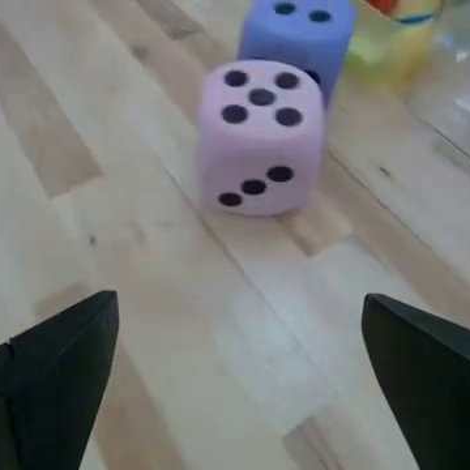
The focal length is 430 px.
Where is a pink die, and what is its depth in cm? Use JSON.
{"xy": [261, 110], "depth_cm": 26.2}
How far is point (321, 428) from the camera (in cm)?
24.2
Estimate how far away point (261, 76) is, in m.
0.28
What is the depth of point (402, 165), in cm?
34.2
